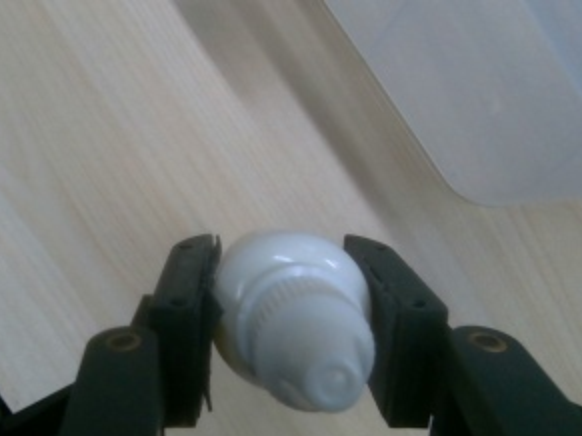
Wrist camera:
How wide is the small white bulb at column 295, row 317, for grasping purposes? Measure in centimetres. 2.7
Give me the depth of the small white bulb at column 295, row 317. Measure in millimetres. 70
